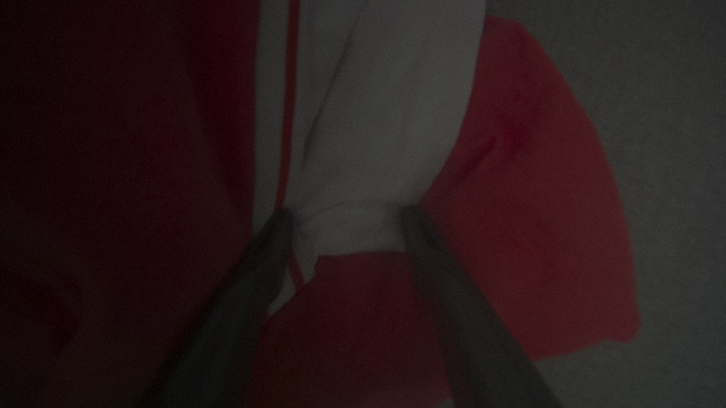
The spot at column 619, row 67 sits 0.10 m from the camera.
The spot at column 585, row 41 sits 0.10 m from the camera.
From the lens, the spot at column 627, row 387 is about 0.11 m away.
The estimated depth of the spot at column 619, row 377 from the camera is 0.11 m.
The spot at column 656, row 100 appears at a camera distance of 0.10 m.
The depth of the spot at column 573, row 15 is 0.10 m.
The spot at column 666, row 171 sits 0.11 m from the camera.
